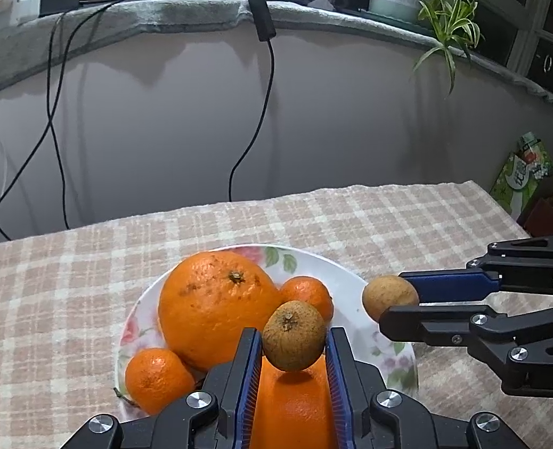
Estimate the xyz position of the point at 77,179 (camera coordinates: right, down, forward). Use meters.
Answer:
(-0.279, -0.069, 0.398)

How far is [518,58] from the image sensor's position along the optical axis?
139.8 cm

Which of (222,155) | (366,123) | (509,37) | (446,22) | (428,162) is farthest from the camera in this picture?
(509,37)

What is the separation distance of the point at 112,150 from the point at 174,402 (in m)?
0.402

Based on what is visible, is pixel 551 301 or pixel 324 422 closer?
pixel 324 422

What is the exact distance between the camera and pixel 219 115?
1.388 ft

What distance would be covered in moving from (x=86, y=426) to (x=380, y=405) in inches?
2.98

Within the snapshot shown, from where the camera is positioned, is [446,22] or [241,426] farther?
[446,22]

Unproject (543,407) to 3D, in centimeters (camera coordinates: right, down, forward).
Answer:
(22.5, 14.9, 17.4)

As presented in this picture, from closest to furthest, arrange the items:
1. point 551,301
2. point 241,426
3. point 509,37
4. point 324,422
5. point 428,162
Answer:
point 241,426 → point 324,422 → point 551,301 → point 428,162 → point 509,37

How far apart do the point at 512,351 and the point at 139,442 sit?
0.408ft

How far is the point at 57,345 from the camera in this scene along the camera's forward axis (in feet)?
0.604

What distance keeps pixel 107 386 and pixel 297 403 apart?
0.430ft

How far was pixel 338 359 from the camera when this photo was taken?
97mm

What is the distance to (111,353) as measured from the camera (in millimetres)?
190

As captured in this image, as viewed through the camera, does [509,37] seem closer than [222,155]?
No

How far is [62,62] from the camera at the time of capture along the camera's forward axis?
0.290 m

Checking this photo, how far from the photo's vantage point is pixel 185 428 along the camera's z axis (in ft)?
0.213

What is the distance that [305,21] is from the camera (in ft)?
1.198

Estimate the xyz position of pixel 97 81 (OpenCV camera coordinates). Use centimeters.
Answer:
(-21.8, -17.8, 33.0)

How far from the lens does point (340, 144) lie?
525mm

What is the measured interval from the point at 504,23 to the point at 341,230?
1901 mm

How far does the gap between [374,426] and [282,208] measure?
0.907ft
